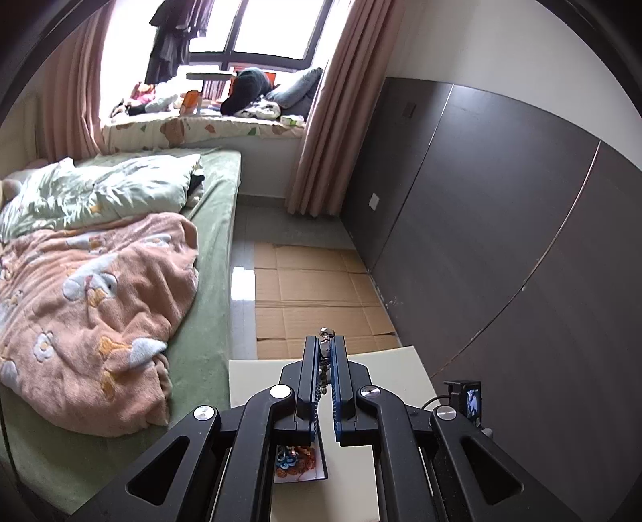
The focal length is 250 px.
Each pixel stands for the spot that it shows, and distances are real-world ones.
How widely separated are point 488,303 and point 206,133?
1.769 meters

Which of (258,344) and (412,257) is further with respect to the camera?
(412,257)

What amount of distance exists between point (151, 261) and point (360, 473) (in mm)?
591

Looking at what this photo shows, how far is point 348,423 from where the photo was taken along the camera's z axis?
68 mm

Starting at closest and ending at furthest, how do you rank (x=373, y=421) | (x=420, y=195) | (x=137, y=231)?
(x=373, y=421) < (x=137, y=231) < (x=420, y=195)

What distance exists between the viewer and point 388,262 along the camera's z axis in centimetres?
130.9

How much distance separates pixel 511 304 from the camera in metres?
0.614

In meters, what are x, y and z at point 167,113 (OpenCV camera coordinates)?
(-1.135, -1.214, 1.233)

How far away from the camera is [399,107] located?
114.3cm

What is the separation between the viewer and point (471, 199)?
772 millimetres

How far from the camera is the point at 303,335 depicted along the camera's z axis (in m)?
1.062

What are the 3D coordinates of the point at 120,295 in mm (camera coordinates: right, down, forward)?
(-405, 32, 371)

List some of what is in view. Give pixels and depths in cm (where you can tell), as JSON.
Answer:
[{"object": "dark wall panel", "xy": [502, 241], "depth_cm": 65.4}, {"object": "white table", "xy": [401, 374], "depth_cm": 51.4}, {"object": "bed", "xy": [120, 261], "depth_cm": 41.3}, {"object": "silver chain necklace", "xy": [326, 353]}]

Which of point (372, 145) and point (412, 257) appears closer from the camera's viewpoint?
point (412, 257)

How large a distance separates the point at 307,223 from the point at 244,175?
587 mm

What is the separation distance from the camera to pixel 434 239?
0.978 meters

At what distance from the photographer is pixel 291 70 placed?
5.657 feet

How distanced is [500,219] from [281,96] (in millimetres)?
1643
